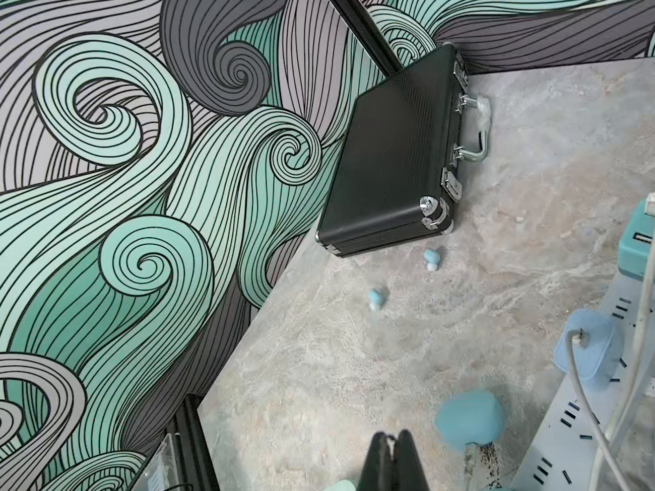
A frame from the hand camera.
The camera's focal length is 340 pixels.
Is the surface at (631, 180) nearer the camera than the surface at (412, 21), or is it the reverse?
the surface at (631, 180)
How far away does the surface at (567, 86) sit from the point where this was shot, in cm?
38.8 centimetres
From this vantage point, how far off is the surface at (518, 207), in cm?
35.9 centimetres
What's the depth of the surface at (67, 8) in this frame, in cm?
50.7 centimetres
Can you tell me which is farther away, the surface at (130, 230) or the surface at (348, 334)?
the surface at (130, 230)
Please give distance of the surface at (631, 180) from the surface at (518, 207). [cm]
10.6 centimetres
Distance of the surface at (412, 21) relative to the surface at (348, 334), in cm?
49.2 centimetres
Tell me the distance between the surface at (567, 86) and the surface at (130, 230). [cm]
66.2 centimetres
